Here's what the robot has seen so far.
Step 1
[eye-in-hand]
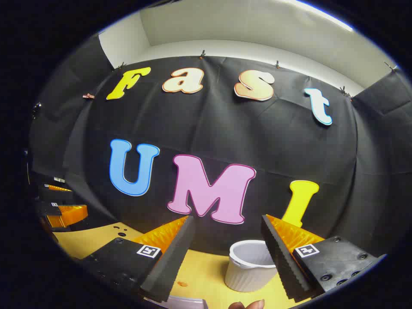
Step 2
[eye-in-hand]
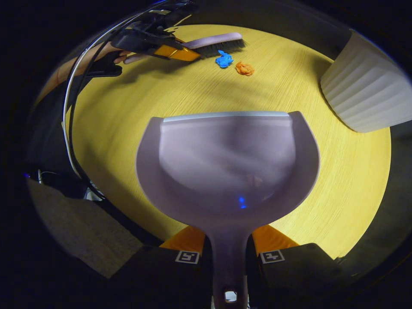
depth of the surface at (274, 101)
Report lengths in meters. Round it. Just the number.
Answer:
0.21
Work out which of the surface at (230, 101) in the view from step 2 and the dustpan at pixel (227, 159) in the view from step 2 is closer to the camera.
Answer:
dustpan at pixel (227, 159) in the view from step 2
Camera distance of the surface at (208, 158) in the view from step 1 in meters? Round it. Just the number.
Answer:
0.58
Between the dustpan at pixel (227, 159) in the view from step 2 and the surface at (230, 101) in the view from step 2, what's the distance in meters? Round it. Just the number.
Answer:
0.13
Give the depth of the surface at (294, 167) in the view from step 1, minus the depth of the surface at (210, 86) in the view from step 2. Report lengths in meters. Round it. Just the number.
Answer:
0.28
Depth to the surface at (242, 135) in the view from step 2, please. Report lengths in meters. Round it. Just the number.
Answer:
0.17
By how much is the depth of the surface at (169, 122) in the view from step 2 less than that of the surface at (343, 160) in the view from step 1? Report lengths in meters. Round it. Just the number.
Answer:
0.27
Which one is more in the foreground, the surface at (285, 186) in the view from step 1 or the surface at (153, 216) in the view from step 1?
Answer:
surface at (285, 186) in the view from step 1
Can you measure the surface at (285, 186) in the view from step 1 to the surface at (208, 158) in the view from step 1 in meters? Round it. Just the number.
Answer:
0.37
